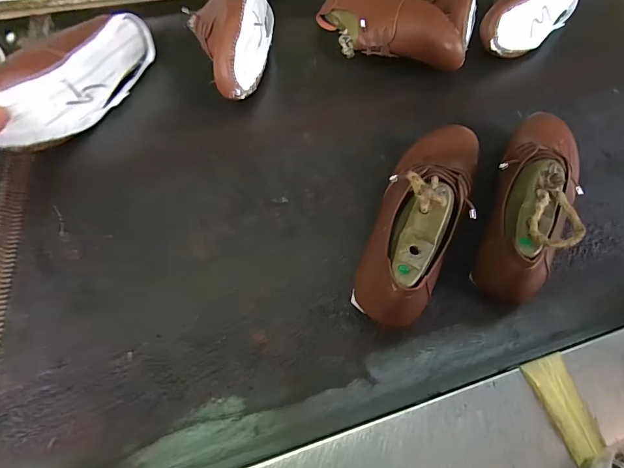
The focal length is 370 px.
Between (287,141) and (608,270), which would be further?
(287,141)

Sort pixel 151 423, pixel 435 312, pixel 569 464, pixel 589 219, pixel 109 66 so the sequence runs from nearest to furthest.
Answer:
1. pixel 569 464
2. pixel 151 423
3. pixel 435 312
4. pixel 589 219
5. pixel 109 66

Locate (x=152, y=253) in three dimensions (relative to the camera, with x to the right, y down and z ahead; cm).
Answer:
(-15.6, 2.0, 38.8)

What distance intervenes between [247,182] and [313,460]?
28.9cm

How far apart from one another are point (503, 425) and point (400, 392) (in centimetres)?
8.3

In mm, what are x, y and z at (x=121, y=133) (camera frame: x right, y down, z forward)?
(-231, -124, 484)

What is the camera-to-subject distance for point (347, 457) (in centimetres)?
25.6

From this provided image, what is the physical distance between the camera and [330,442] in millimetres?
261

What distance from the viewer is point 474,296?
0.351 metres

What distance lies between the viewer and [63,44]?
452 mm

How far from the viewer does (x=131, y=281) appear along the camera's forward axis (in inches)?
14.80

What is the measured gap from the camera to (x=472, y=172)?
39.2 centimetres

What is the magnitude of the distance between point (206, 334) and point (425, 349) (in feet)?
0.653

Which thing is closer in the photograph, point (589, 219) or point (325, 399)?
point (325, 399)

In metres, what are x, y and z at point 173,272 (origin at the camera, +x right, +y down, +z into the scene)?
(-0.133, 0.037, 0.378)

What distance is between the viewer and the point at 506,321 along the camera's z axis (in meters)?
0.335

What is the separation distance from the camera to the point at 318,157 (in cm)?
45.1

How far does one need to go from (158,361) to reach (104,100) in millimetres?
347

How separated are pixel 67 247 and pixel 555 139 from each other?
53.6 cm

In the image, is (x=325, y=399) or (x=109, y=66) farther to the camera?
(x=109, y=66)

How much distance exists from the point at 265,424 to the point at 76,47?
1.508 feet

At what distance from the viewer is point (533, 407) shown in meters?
0.261

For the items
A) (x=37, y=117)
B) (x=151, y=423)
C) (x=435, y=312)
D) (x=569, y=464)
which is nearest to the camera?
(x=569, y=464)
